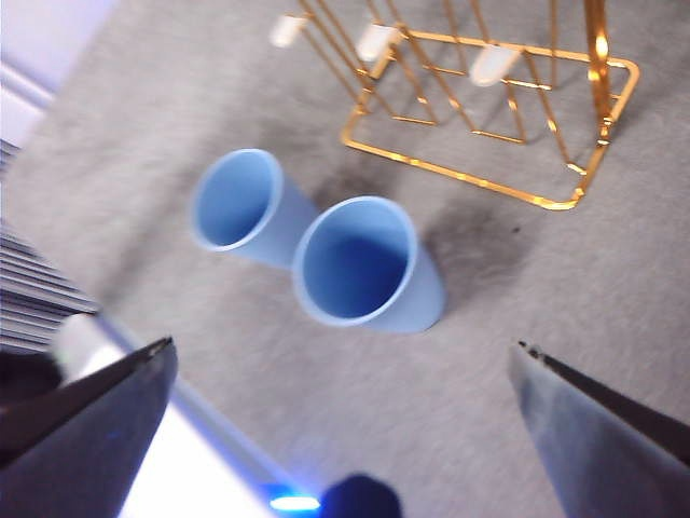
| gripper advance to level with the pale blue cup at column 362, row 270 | 23.4 cm. |
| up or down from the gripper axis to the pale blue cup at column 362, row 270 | Down. |
